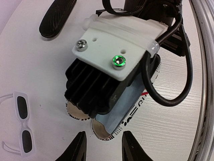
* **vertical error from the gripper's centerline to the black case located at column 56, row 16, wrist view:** 12.3 cm up
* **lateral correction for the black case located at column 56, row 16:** left
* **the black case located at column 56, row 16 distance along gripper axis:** 21.6 cm
